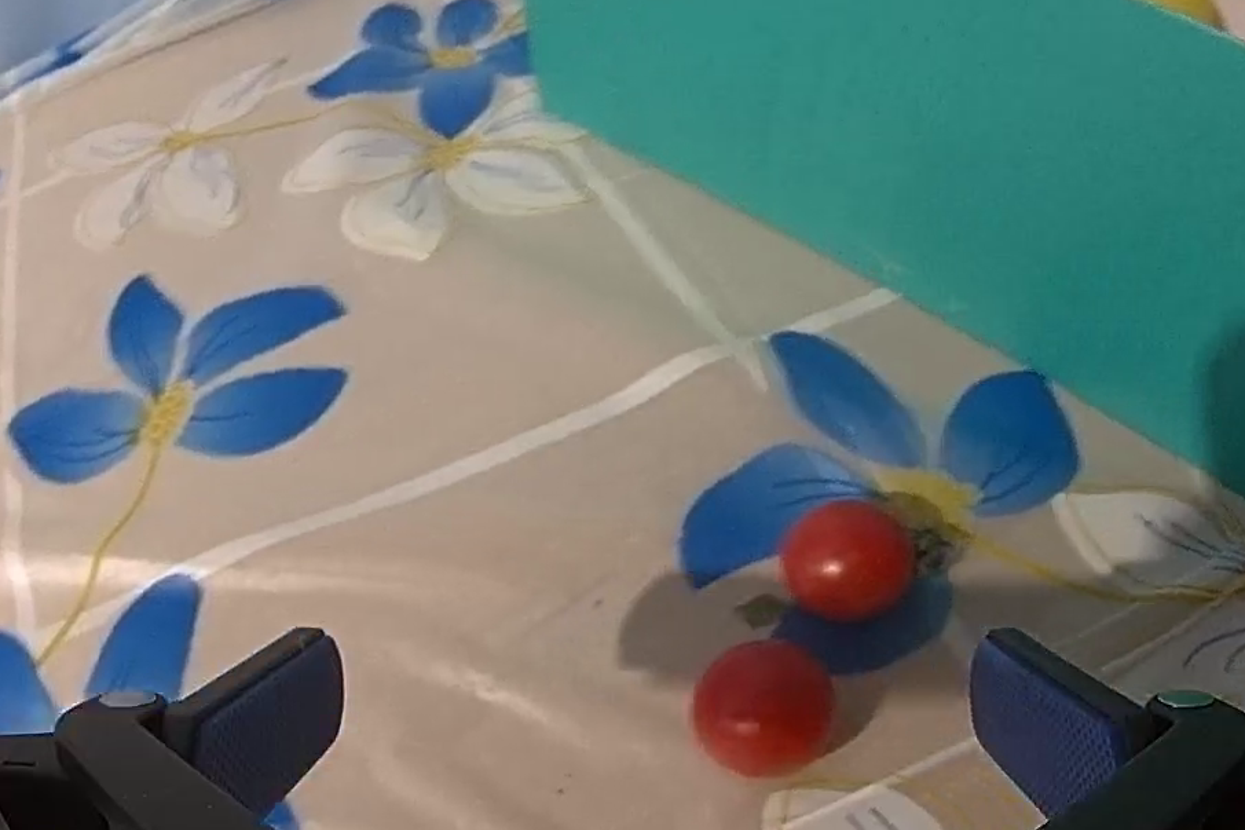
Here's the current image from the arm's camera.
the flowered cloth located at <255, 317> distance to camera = 29 cm
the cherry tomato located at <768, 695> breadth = 3 cm
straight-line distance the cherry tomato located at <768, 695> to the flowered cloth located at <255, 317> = 19 cm
